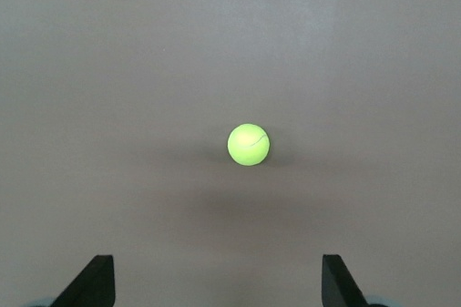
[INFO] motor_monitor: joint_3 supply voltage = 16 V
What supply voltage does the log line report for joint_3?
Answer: The log line reports a supply voltage of 16 V for joint_3.
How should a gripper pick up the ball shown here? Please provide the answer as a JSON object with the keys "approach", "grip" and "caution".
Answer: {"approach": "Centre the open fingers over the ball and descend from above.", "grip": "Close evenly on opposite sides with moderate force.", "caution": "Avoid nudging the ball, as it may roll away."}
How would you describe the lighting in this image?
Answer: Soft and somewhat dim.
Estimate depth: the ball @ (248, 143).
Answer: 53.2 centimetres
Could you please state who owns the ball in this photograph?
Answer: It is not possible to determine the ball's owner from the photograph.
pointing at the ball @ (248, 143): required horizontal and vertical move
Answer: right 2.0 centimetres and up 0.8 centimetres
